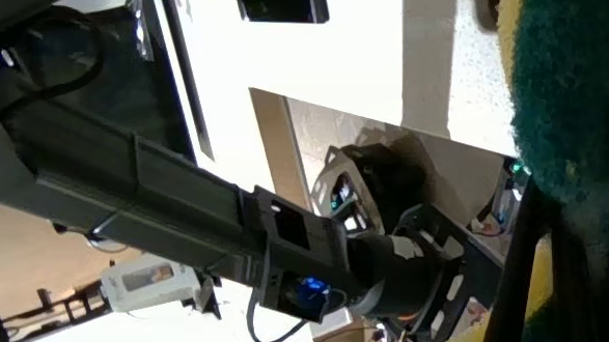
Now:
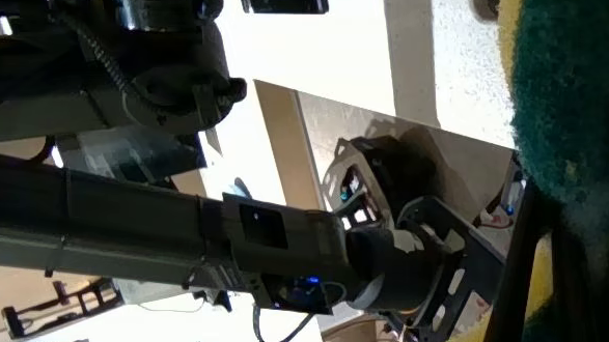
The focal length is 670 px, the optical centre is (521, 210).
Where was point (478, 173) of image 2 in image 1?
[469, 182]
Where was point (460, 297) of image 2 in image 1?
[458, 303]
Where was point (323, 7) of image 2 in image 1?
[320, 17]
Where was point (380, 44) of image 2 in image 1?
[381, 53]
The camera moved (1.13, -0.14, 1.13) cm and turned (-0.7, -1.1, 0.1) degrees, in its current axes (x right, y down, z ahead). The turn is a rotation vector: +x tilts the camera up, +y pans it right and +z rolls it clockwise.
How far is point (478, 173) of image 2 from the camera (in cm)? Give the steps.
In image 1: (469, 182)
Lens distortion: small
Without the rotation = (469, 182) rotated by (0.7, 1.1, -0.1) degrees = (482, 174)
Shift in x = 482 − 478 = 4 px, too small to triangulate
Depth by eye ≈ 235.5 cm
